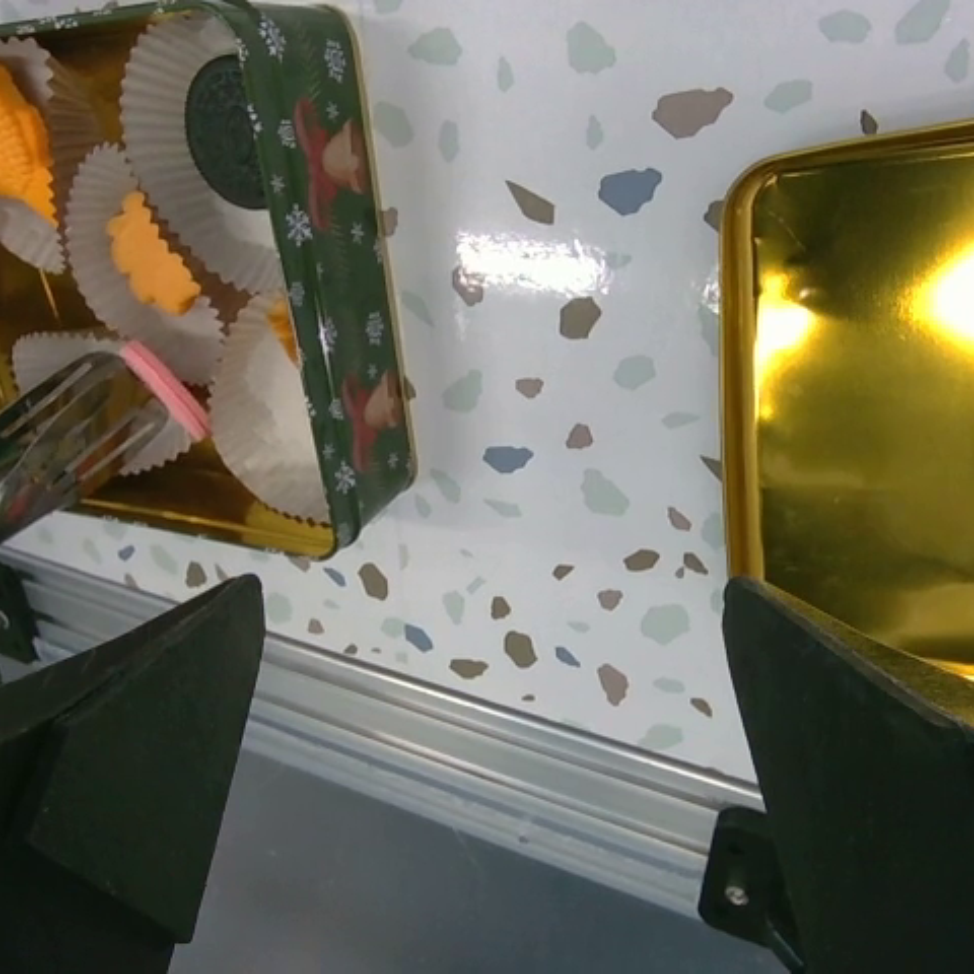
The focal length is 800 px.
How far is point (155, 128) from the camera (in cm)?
25.5
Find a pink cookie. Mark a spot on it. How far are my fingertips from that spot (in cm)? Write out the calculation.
Where the fingertips would meet: at (491, 595), depth ~ 14.9 cm
Pink cookie: at (163, 388), depth ~ 30.1 cm
Ahead = object depth - fingertip depth = 30.1 - 14.9 = 15.2 cm
Right of the fingertips ~ -12.6 cm
Down from the fingertips ~ -6.0 cm
Distance = sqrt(ahead**2 + right**2 + down**2) = sqrt(15.2**2 + (-12.6)**2 + (-6.0)**2) = 20.6 cm
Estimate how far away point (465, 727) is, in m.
0.369
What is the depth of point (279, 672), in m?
0.409
